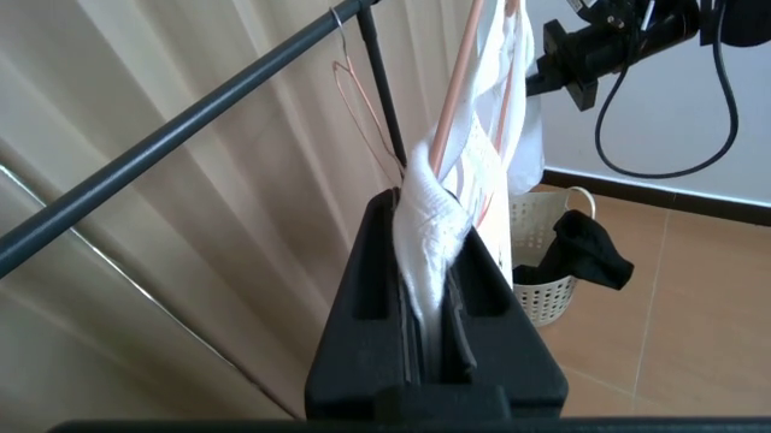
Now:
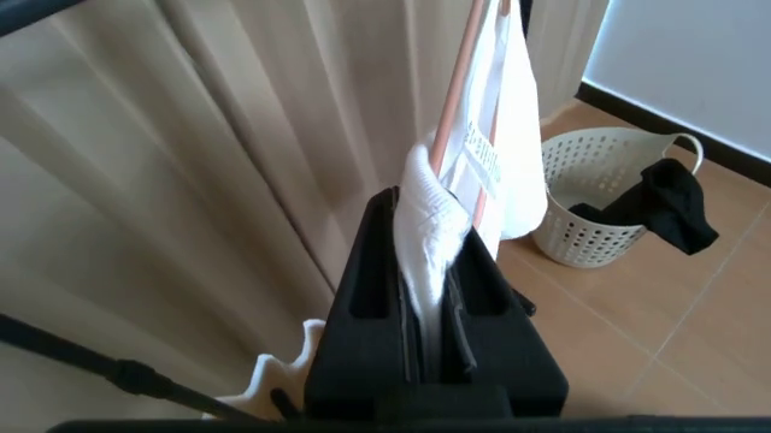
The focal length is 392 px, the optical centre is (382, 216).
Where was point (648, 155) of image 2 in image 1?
[555, 210]
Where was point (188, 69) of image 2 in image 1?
[110, 265]
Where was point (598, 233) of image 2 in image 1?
[537, 293]
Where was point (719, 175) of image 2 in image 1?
[622, 207]
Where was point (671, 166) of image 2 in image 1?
[575, 216]
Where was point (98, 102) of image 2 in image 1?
[18, 323]
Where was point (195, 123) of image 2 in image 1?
[125, 309]
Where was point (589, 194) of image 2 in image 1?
[524, 254]
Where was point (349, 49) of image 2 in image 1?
[263, 201]
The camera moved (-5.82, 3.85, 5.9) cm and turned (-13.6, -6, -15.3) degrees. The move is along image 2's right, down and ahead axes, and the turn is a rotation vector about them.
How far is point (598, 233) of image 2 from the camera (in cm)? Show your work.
Same point in image 1: (537, 293)
Lens distortion: small
Without the rotation = (537, 293) rotated by (13.6, 6, 15.3) degrees = (566, 245)
Disparity in x = 566 - 598 = -32 px
Pixels from centre = 566 - 382 = 184 px
Depth = (focal length * move right - pixels from centre * move ahead) / disparity = (392 * (-5.82) - 184 * 5.9) / (-32) = (-2281.44 - 1085.6) / (-32) = -3367.04 / (-32) = 105.2 cm
